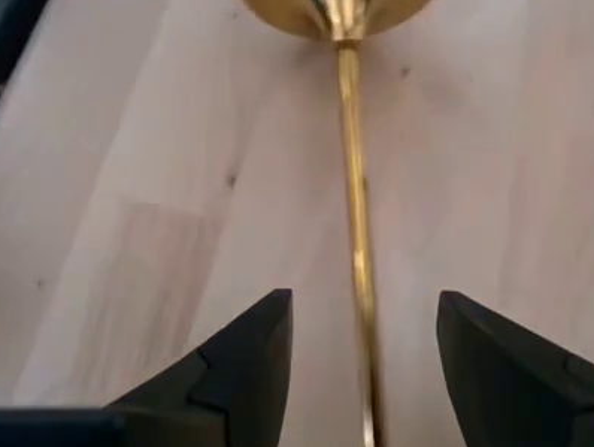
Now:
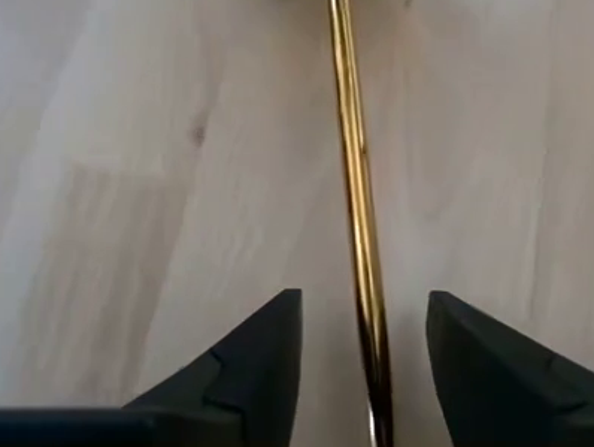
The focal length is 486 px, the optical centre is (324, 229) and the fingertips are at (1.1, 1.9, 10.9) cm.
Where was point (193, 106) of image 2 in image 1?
[227, 157]
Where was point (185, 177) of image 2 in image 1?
[220, 213]
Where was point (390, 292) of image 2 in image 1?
[383, 309]
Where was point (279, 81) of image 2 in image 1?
[297, 136]
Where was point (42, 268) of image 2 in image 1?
[101, 283]
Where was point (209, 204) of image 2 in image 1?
[239, 235]
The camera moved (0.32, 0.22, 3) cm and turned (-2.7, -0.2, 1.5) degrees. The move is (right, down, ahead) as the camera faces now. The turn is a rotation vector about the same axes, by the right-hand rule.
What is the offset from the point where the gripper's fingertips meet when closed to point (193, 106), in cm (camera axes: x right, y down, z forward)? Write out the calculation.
Match in image 1: (227, 157)
Lens distortion: small
With the camera's turn undone = (227, 157) rotated by (2.7, 0.2, -1.5) degrees = (226, 136)
Parallax in x = 226 − 193 = 33 px
Pixels from centre = 226 − 324 = -98 px
Depth = (focal length × move right − pixels from centre × move ahead) / parallax = (486 × 0.32 − (-98) × 3) / 33 = (155.52 − (-294)) / 33 = 449.52 / 33 = 13.6 cm
Right of the camera = (x − centre x) × depth / focal length = (193 − 324) × 13.6 / 486 = -3.7 cm
Down from the camera = (y − centre y) × depth / focal length = (106 − 229) × 13.6 / 486 = -3.4 cm
From the fingertips = (right, down, depth) − fingertips = (-3.7, -3.4, 13.6) − (1.1, 1.9, 10.9) = (-4.8, -5.3, 2.7) cm
Would the fingertips close on that exact spot? no
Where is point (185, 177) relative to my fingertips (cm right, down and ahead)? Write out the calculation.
Match in image 1: (220, 213)
Lens distortion: small
With the camera's turn undone = (220, 213) rotated by (2.7, 0.2, -1.5) degrees = (221, 193)
Parallax in x = 221 − 185 = 36 px
Pixels from centre = 221 − 324 = -103 px
Depth = (focal length × move right − pixels from centre × move ahead) / parallax = (486 × 0.32 − (-103) × 3) / 36 = (155.52 − (-309)) / 36 = 464.52 / 36 = 12.9 cm
Right of the camera = (x − centre x) × depth / focal length = (185 − 324) × 12.9 / 486 = -3.7 cm
Down from the camera = (y − centre y) × depth / focal length = (177 − 229) × 12.9 / 486 = -1.4 cm
From the fingertips = (right, down, depth) − fingertips = (-3.7, -1.4, 12.9) − (1.1, 1.9, 10.9) = (-4.8, -3.3, 2.0) cm
Would the fingertips close on that exact spot? no
